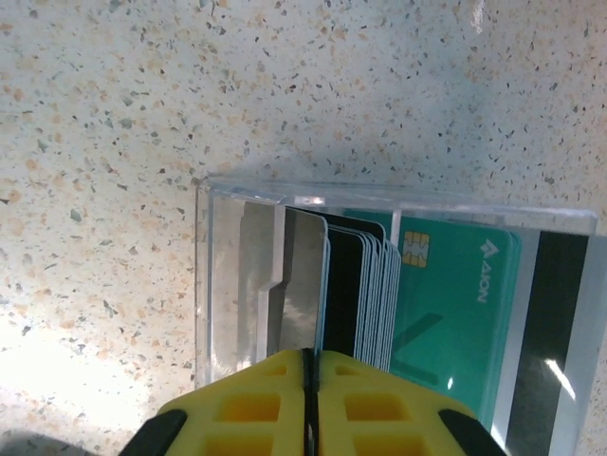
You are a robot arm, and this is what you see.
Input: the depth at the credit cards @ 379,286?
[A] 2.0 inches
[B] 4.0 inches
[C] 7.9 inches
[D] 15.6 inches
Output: [B]
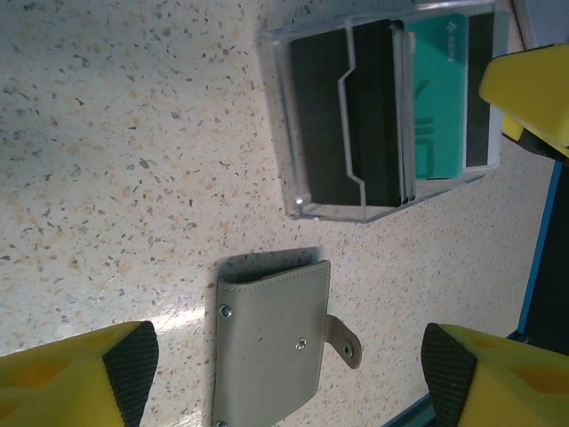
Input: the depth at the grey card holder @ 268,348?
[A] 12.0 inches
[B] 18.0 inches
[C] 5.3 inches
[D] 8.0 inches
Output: [D]
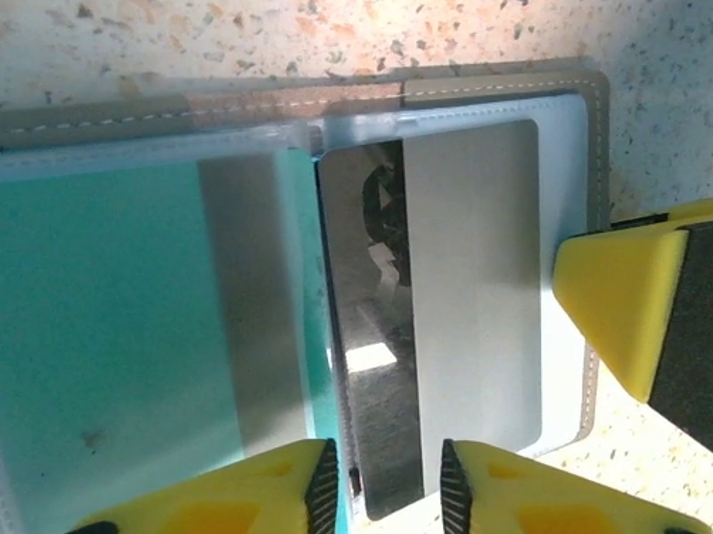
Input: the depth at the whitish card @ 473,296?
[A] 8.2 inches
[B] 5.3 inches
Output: [B]
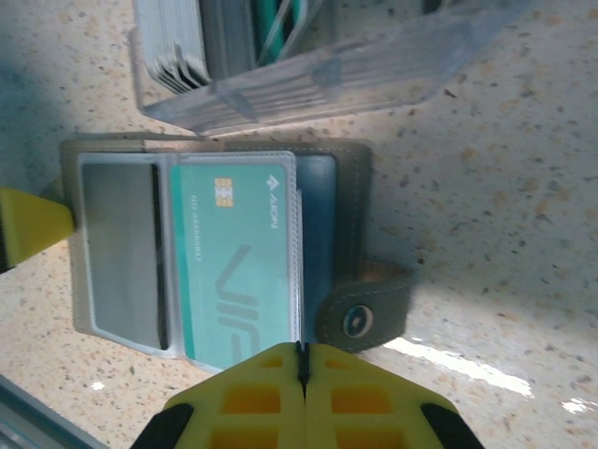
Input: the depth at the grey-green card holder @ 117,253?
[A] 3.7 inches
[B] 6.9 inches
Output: [B]
